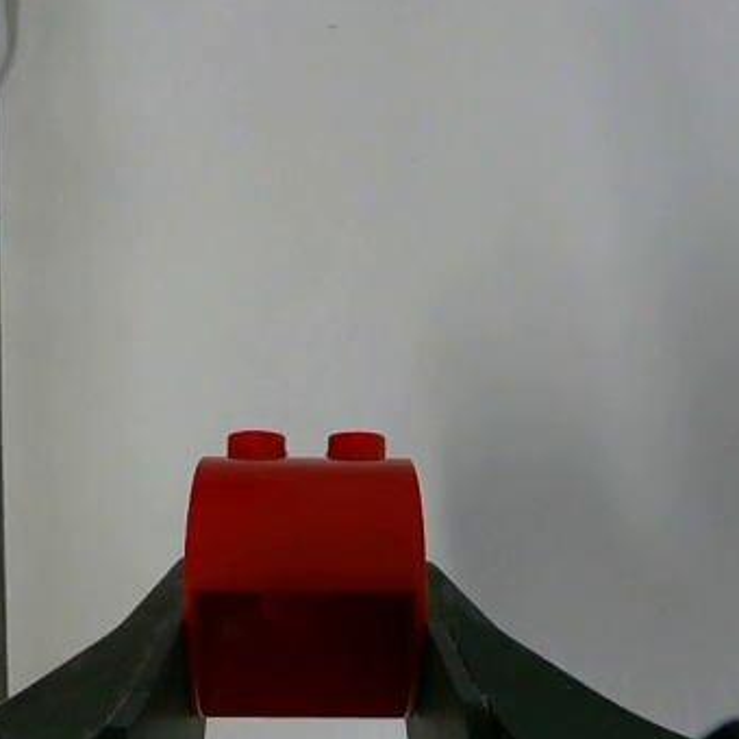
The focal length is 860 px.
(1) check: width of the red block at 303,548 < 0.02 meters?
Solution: No
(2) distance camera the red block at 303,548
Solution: 0.114 meters
